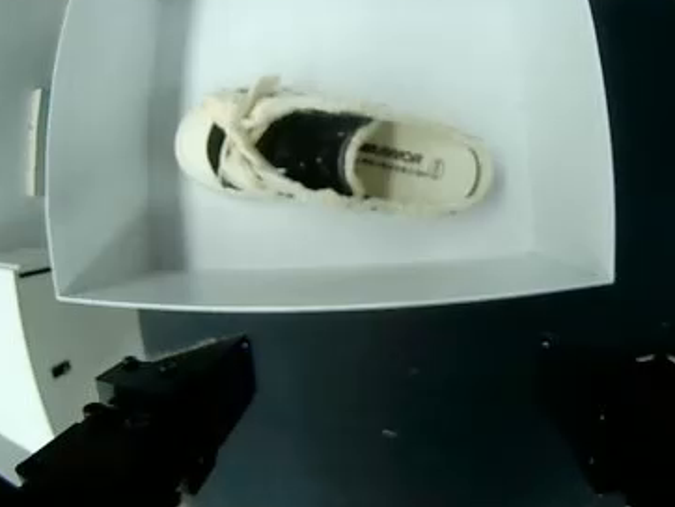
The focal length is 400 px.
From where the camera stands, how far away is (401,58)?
0.318 m

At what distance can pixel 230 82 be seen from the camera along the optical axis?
13.45 inches

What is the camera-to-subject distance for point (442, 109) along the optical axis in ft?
1.051

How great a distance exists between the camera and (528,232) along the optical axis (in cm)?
32.5

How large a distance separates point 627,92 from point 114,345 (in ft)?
3.762

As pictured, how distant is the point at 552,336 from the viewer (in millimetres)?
335

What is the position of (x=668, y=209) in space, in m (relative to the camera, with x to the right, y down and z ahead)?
(0.342, -0.035, 0.303)

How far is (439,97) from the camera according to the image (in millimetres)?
319

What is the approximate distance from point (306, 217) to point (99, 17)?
10.46 inches

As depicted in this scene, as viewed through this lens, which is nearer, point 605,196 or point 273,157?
point 605,196

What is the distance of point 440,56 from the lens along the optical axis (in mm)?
313

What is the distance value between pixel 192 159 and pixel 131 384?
266mm

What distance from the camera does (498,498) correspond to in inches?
14.43

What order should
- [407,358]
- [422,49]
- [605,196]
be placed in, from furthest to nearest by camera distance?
[407,358] > [422,49] > [605,196]

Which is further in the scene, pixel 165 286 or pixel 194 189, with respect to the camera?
pixel 194 189

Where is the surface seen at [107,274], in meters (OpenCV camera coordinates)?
(-0.204, 0.024, 0.305)

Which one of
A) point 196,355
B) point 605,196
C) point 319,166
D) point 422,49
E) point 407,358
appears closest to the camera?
point 196,355

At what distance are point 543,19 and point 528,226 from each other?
0.182 meters

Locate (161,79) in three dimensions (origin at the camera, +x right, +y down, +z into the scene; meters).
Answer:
(-0.189, -0.171, 0.350)

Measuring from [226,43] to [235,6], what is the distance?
1.66 inches

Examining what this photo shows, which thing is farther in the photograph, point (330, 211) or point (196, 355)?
point (330, 211)

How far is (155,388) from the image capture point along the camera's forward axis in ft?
0.243

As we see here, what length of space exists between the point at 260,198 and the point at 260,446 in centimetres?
26.3
